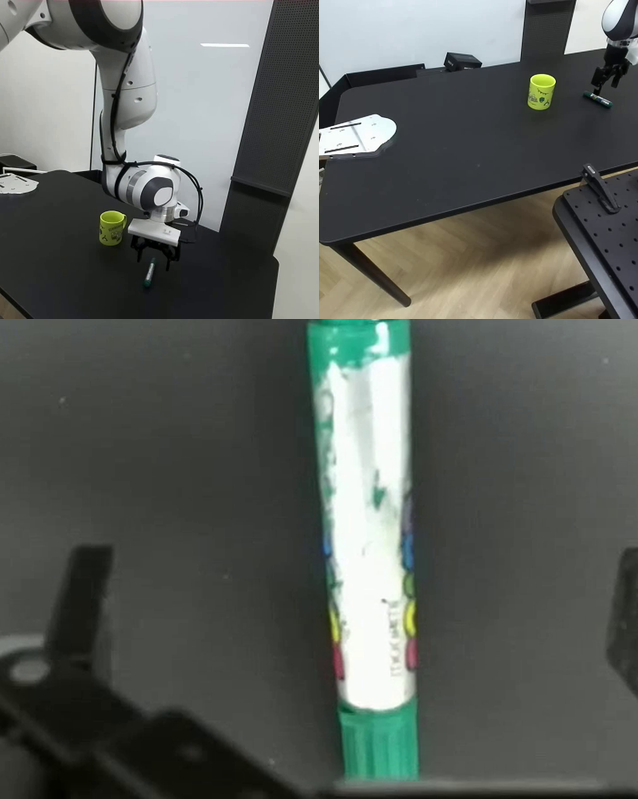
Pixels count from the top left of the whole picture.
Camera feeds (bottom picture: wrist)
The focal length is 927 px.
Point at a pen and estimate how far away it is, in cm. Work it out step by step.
Position in the image: (369, 529)
Endpoints: (323, 537), (412, 536)
Span in pixels = sqrt((412 - 323)**2 + (537 - 536)**2) = 89 px
Real span ~ 1.8 cm
Distance = focal length * real span / span in pixels = 927 * 1.8 / 89 = 18.7 cm
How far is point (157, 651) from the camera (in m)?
0.214
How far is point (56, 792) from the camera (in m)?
0.110
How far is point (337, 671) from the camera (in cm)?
20.1
